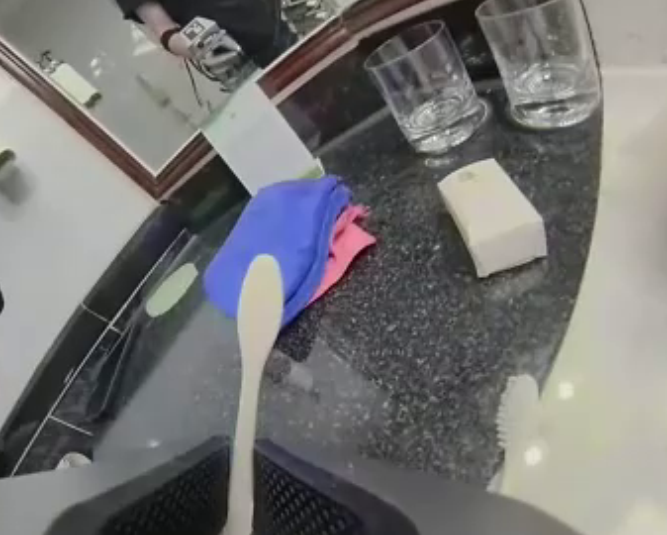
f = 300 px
Between the toothbrush at (x=248, y=363) and point (x=509, y=417), the one that comes first in depth is the toothbrush at (x=248, y=363).
Of point (x=196, y=427) and point (x=351, y=127), the camera is closer to point (x=196, y=427).
Checking point (x=438, y=242) against point (x=60, y=121), the one with less depth is point (x=438, y=242).
Between the toothbrush at (x=248, y=363) and point (x=60, y=121), the distance is 51.1 cm.
